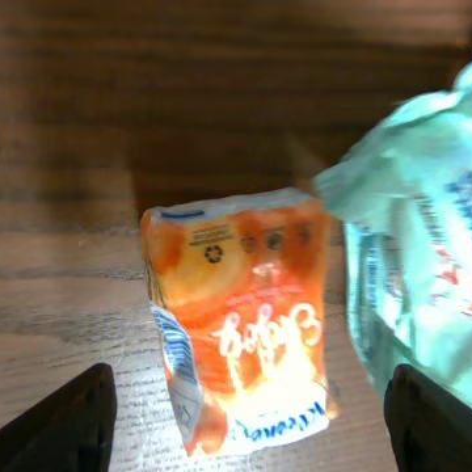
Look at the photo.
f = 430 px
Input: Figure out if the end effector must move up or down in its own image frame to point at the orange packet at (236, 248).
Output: Up
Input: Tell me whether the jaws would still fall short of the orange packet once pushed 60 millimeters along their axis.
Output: No
